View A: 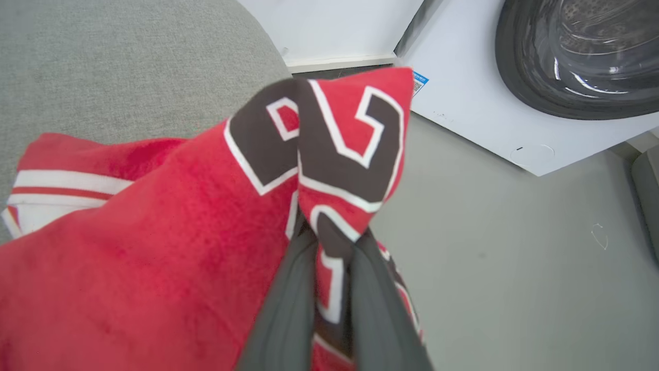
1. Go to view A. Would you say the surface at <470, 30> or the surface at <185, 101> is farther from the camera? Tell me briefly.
It's the surface at <470, 30>.
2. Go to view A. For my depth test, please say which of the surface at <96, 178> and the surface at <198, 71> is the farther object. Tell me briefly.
The surface at <198, 71> is the farther one.
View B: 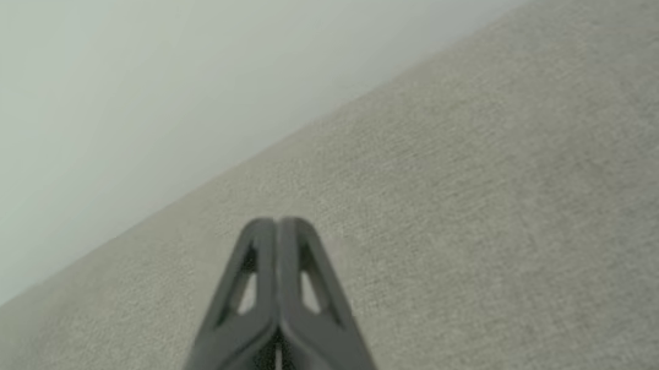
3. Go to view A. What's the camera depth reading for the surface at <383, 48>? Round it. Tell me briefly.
71 cm from the camera.
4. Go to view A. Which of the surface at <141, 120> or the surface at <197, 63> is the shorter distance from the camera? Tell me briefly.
The surface at <141, 120>.
